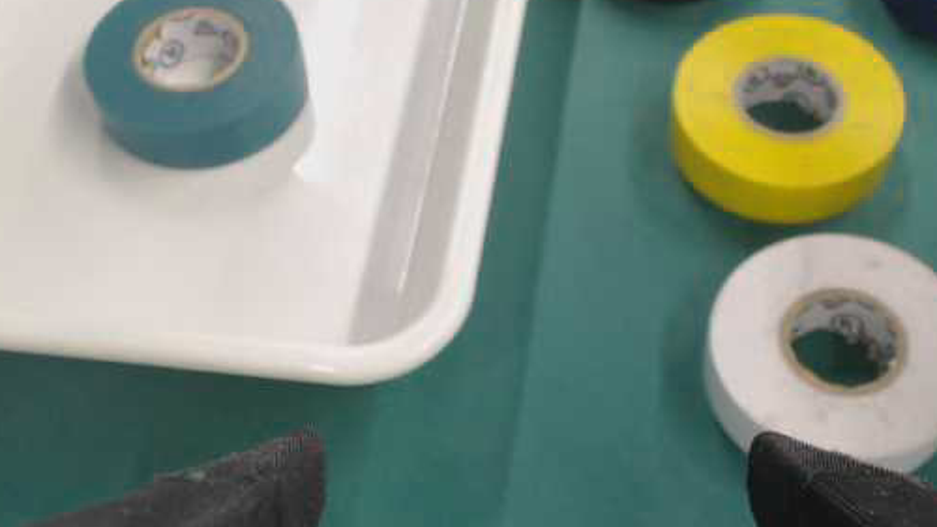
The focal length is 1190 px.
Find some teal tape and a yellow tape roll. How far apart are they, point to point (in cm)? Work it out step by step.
Teal tape: at (195, 66), depth ≈ 40.8 cm
Yellow tape roll: at (758, 66), depth ≈ 39.7 cm
Difference across the image ≈ 19.1 cm
Depth difference = 40.8 - 39.7 = 1.1 cm
Distance = √(difference across the image² + depth difference²) = √(19.1² + 1.1²) = 19.1 cm
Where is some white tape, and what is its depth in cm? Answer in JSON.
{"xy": [857, 289], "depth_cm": 35.3}
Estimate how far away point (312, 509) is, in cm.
16.3
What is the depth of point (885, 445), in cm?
32.8
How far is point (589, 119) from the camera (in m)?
0.411
